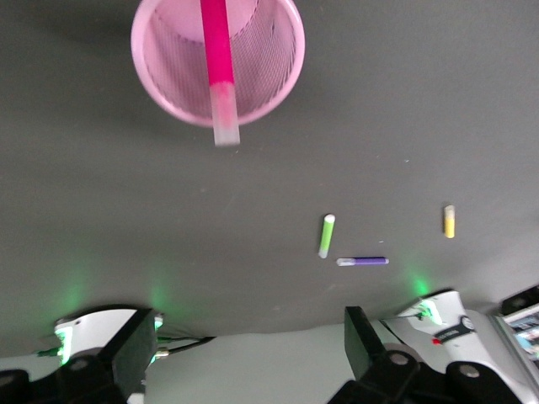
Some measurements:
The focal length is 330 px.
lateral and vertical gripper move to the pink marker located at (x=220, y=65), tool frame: Left: 2.0 cm, then up: 14.0 cm.
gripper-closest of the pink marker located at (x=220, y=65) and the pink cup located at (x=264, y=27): The pink marker.
